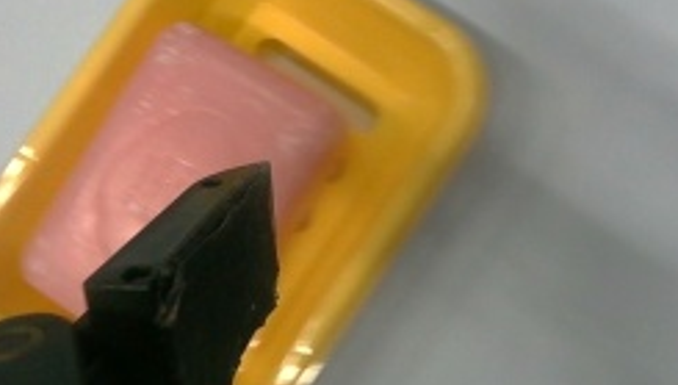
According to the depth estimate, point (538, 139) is 17.6 centimetres from the camera.
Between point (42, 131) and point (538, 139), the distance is 13.5 centimetres.
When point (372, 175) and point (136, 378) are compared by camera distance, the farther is point (372, 175).
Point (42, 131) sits 16.5 centimetres from the camera.
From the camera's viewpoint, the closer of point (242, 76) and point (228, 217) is point (228, 217).
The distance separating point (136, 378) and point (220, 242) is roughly 1.8 centimetres.
